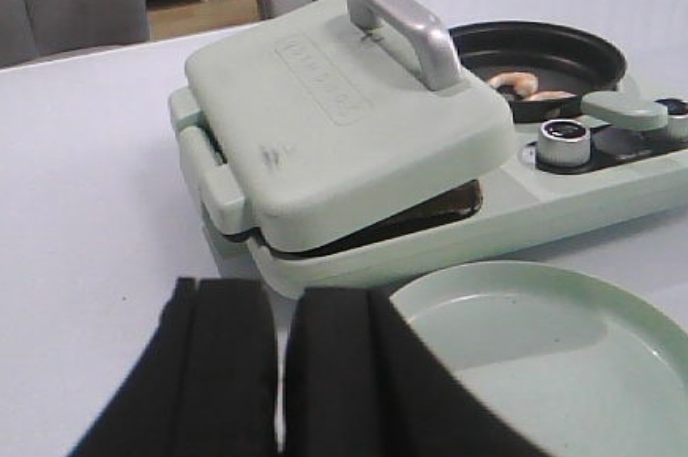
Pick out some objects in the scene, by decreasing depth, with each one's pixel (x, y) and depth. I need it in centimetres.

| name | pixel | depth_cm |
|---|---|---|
| black frying pan | [579, 63] | 65.3 |
| shrimp | [523, 84] | 61.4 |

